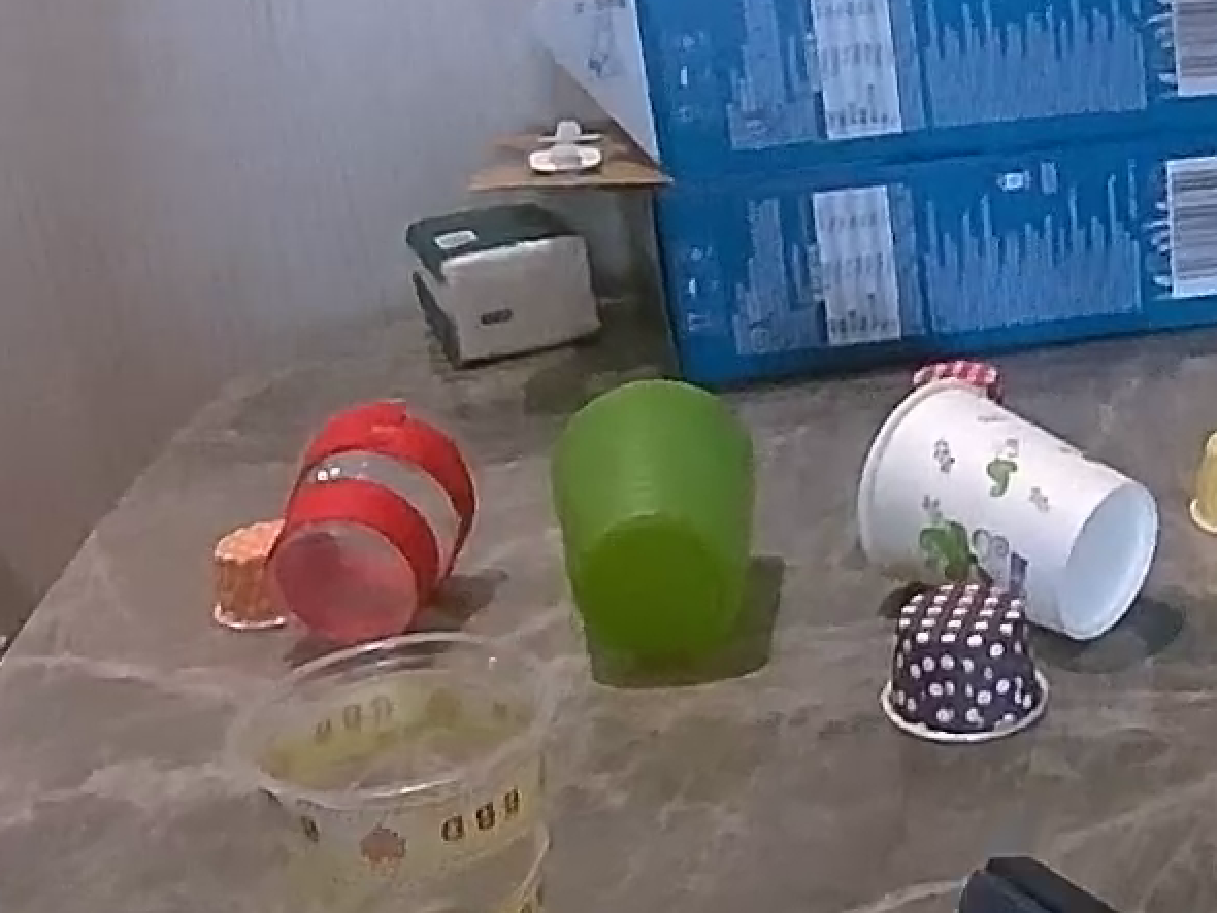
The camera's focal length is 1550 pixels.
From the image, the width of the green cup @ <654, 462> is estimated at 2.4 in.
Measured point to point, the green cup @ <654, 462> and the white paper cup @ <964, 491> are 3.9 in apart.
